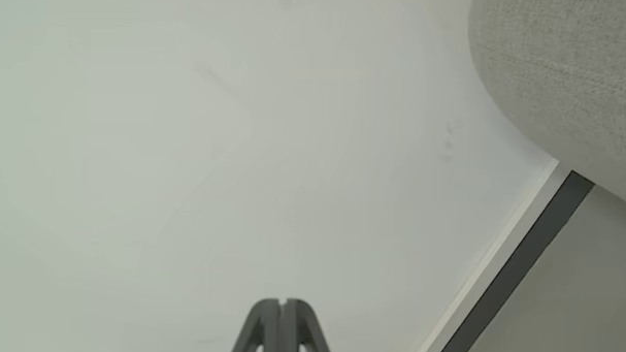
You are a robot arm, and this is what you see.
The depth of point (x=544, y=60) is 321 mm.
The distance from the camera to point (x=595, y=280) is 600 mm.
The segment joining point (x=544, y=60) and point (x=595, y=280) has a length of 394 mm.
For point (x=513, y=114) versus point (x=485, y=287), the deeper object is point (x=485, y=287).
The camera sees point (x=9, y=103) at a depth of 516 mm.
Point (x=586, y=299) appears at a camera distance of 597 mm.
